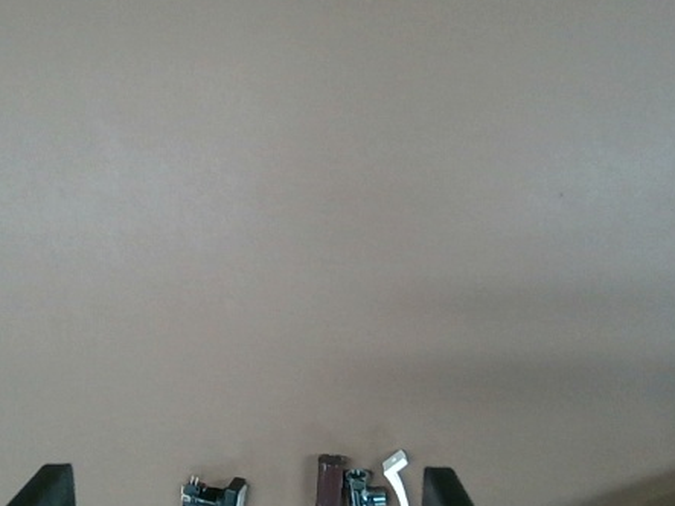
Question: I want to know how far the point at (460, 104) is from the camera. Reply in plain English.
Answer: The camera sees the point at (460, 104) at a depth of 23.8 inches.

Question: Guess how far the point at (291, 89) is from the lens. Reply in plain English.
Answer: Along the camera's viewing axis, the point at (291, 89) is 23.4 inches out.

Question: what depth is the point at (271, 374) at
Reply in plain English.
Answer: The z-distance from the camera to the point at (271, 374) is 23.7 inches.

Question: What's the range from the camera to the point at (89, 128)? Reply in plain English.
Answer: The point at (89, 128) sits 22.9 inches from the camera.

